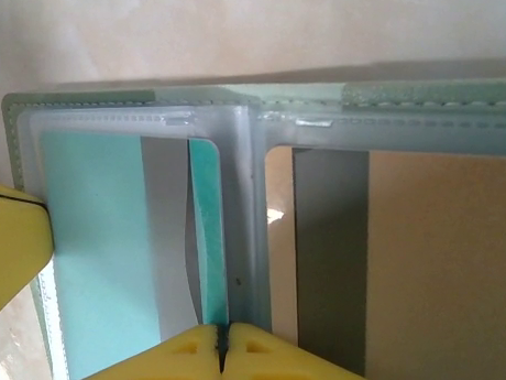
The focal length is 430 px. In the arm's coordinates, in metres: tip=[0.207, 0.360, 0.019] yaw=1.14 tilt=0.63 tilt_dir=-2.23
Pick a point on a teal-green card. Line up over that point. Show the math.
Teal-green card: at (95, 247)
Spot straight below the gripper: (234, 338)
Gap right in the picture: about -0.045 m
Gap up in the picture: about 0.010 m
Picture right, in the arm's axes = (cos(yaw), sin(yaw)) = (cos(1.14), sin(1.14)) = (0.418, 0.909)
Picture up, in the arm's axes = (-sin(yaw), cos(yaw)) = (-0.909, 0.418)
Move = gap right * picture right + gap up * picture up = -0.045 * (0.418, 0.909) + 0.010 * (-0.909, 0.418) = (-0.028, -0.037) m
New position = tip + move = (0.207, 0.360) + (-0.028, -0.037) = (0.179, 0.323) m
Length of the move = sqrt((-0.028)^2 + (-0.037)^2) = 0.046 m
Lined up before the move (within 0.02 m)? 0.046 >= 0.02, so no
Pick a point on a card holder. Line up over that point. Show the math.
Card holder: at (419, 97)
Spot straight below the gripper: (234, 338)
Gap right in the picture: about 0.031 m
Gap up in the picture: about 0.055 m
Picture right, in the arm's axes = (cos(yaw), sin(yaw)) = (cos(1.14), sin(1.14)) = (0.418, 0.909)
Picture up, in the arm's axes = (-sin(yaw), cos(yaw)) = (-0.909, 0.418)
Move = gap right * picture right + gap up * picture up = 0.031 * (0.418, 0.909) + 0.055 * (-0.909, 0.418) = (-0.037, 0.051) m
New position = tip + move = (0.207, 0.360) + (-0.037, 0.051) = (0.170, 0.411) m
Length of the move = sqrt((-0.037)^2 + 0.051^2) = 0.063 m
Lined up before the move (within 0.02 m)? 0.063 >= 0.02, so no
